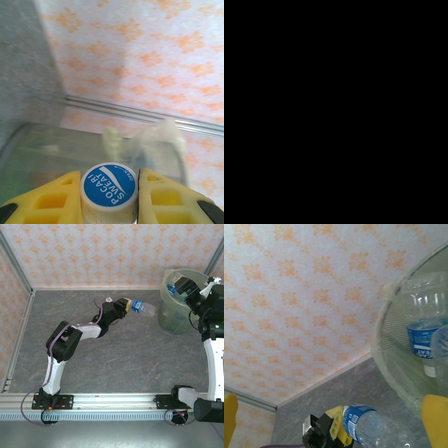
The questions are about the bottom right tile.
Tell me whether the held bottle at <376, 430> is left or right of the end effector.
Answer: Right
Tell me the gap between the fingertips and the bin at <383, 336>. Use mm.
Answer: 191mm
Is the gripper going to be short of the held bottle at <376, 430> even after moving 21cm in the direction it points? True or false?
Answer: False
